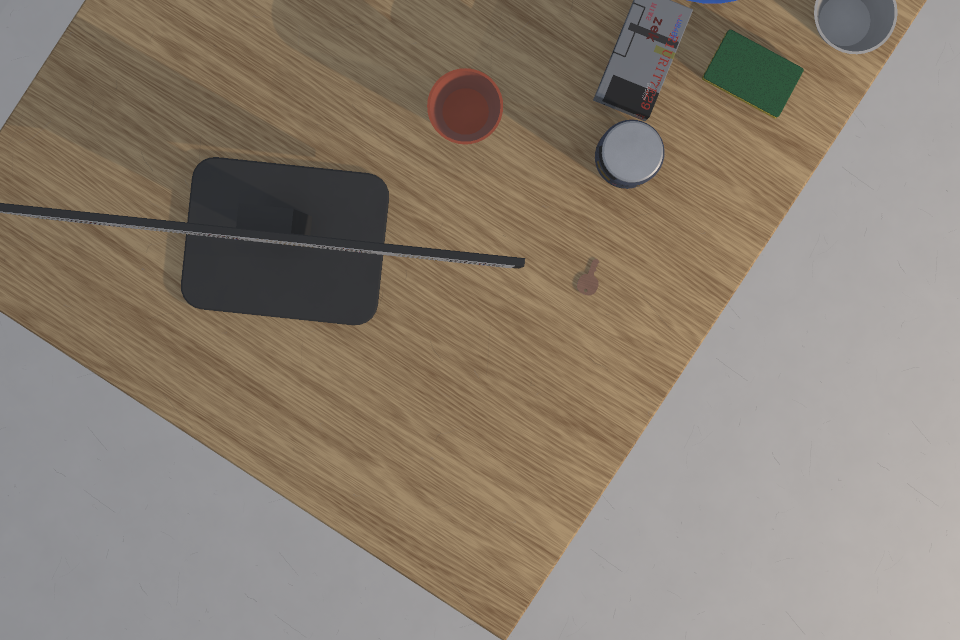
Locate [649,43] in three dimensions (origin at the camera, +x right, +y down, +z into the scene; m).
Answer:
(0.183, -0.299, 2.616)

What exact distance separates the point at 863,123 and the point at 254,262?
3.724 ft

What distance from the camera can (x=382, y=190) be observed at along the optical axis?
2681 millimetres

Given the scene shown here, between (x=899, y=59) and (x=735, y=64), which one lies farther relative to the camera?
(x=899, y=59)

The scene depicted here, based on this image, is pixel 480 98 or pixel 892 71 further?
pixel 892 71

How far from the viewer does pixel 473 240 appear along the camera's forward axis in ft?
8.832

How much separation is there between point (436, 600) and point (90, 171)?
1032 mm

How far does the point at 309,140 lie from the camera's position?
8.827 ft

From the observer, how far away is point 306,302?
2683 mm

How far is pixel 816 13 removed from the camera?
8.548ft

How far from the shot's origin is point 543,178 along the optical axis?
8.829 feet

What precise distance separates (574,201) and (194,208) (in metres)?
0.422

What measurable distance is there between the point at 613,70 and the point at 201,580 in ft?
3.933

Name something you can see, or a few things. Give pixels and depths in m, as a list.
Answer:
- box [642,56]: 2.616 m
- key [589,280]: 2.690 m

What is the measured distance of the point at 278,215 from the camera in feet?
7.913

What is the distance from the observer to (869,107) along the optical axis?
11.348ft

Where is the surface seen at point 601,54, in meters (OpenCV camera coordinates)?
(0.135, -0.295, 2.689)
